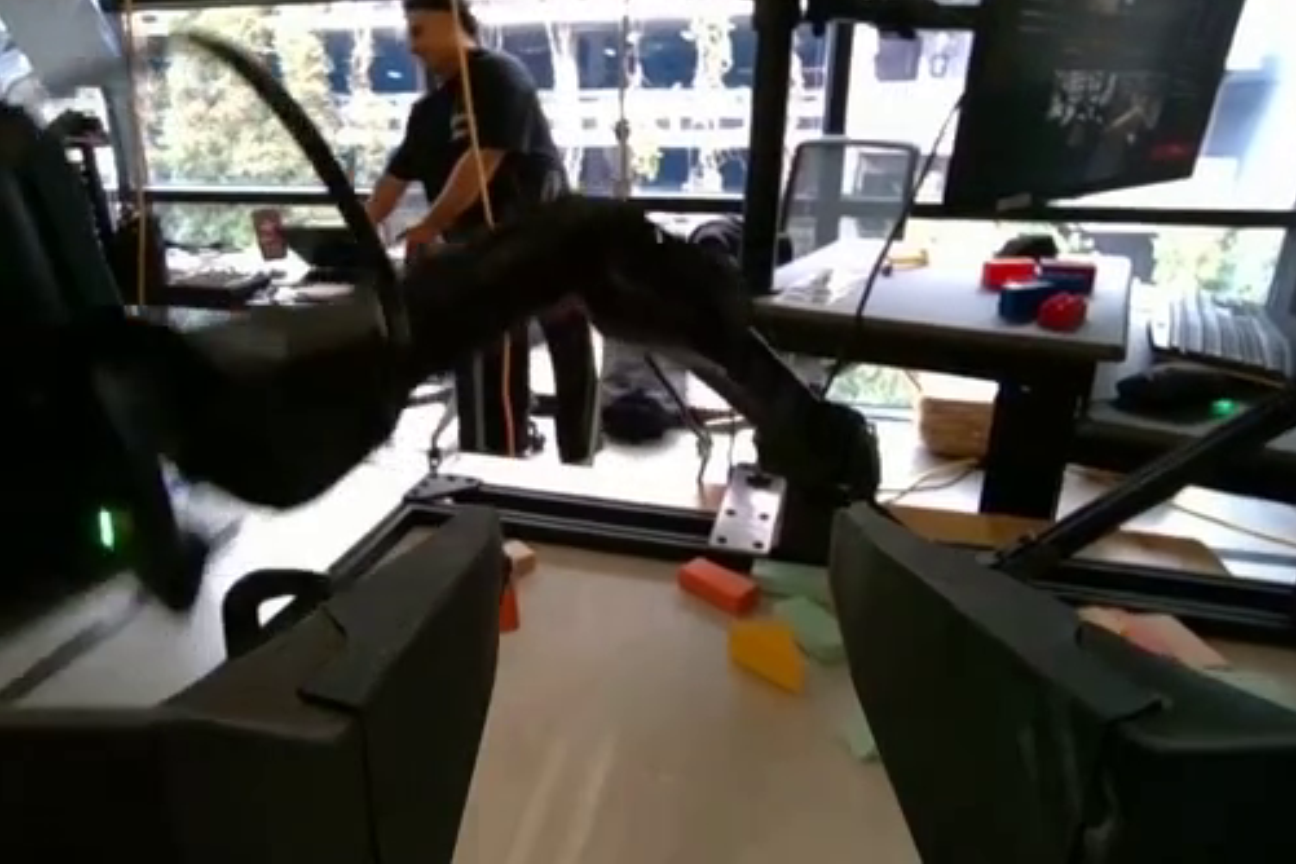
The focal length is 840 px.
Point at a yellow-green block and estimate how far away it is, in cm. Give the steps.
Pixel: (816, 632)
Edge pixels: (791, 598), (837, 660)
Span in pixels = √((837 - 791)² + (660 - 598)²) = 77 px
True span ≈ 6.0 cm
Distance from the camera = focal length · true span / span in pixels = 840 · 6.0 / 77 = 65.5 cm
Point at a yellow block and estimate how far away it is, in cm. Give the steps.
Pixel: (764, 655)
Edge pixels: (730, 655), (800, 655)
Span in pixels = 800 - 730 = 70 px
True span ≈ 4.9 cm
Distance from the camera = focal length · true span / span in pixels = 840 · 4.9 / 70 = 58.8 cm
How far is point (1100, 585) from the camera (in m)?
0.66
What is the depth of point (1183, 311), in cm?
113.8
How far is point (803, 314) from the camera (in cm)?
100.8
